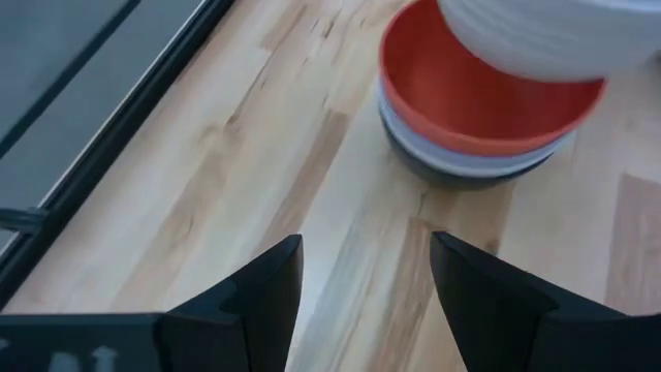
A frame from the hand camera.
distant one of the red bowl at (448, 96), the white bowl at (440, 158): red bowl
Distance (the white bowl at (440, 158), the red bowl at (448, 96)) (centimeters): 9.1
